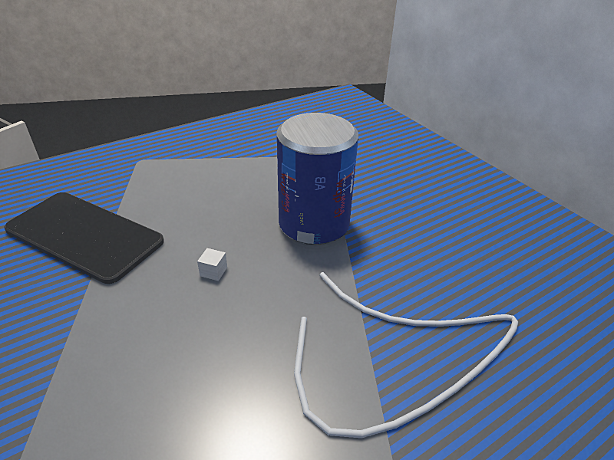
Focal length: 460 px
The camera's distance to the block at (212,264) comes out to 0.412 meters.
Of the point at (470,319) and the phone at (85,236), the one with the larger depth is the phone at (85,236).
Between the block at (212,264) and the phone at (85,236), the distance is 0.140 meters.
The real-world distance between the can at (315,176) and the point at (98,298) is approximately 0.216 meters.
